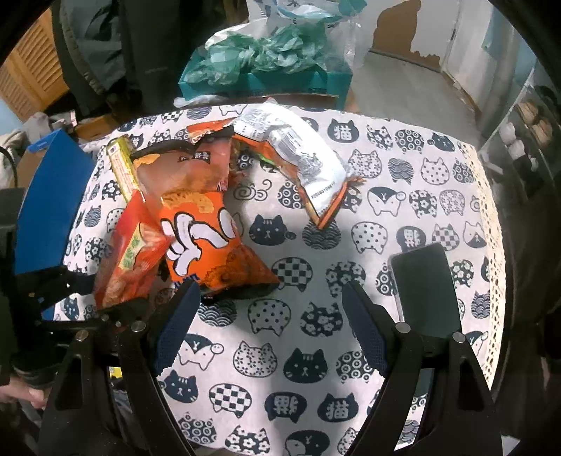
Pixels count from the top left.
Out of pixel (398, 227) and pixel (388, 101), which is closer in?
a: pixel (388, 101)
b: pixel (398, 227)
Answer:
b
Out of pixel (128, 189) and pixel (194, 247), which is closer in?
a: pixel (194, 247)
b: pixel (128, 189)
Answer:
a
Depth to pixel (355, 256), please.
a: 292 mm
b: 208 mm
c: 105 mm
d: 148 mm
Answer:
b
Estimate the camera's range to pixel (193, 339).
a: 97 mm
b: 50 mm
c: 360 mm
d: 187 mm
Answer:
d
